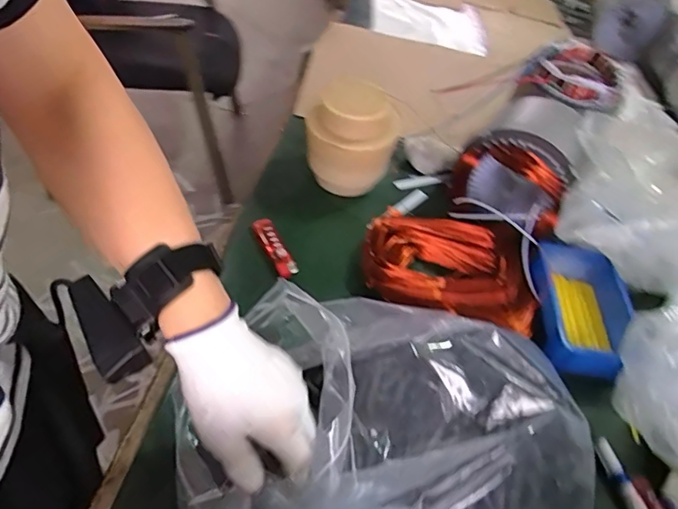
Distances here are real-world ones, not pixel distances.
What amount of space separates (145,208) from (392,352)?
9.07 inches

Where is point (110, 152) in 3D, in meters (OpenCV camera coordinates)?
(-0.139, -0.063, 0.307)

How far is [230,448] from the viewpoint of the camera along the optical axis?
0.341 m

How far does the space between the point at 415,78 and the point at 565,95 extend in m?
0.308

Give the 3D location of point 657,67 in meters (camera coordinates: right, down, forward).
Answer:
(0.784, -0.460, 1.119)

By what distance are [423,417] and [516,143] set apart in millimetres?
342

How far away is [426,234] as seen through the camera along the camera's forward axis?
0.598 m

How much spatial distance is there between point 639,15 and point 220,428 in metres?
1.473

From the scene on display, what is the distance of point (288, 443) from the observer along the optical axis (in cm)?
34.4

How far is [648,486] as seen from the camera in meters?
0.456

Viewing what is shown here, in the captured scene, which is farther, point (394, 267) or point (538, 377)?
point (394, 267)

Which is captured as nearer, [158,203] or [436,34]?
[158,203]

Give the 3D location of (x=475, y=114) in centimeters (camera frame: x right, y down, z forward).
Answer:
(23.9, -24.4, 82.0)

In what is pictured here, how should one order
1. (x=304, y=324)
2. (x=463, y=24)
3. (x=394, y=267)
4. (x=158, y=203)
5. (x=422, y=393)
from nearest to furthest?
(x=158, y=203), (x=422, y=393), (x=304, y=324), (x=394, y=267), (x=463, y=24)

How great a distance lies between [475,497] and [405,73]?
30.01 inches

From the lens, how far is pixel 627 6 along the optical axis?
1246 mm

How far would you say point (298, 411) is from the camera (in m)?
0.353

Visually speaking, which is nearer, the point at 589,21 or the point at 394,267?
the point at 394,267

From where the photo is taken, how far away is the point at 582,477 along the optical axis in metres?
0.385

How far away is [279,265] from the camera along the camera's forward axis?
1.835 feet

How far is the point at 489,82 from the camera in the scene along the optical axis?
79.7 centimetres

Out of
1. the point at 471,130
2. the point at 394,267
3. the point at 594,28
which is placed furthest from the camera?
the point at 594,28

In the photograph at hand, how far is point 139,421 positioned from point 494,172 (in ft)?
1.528
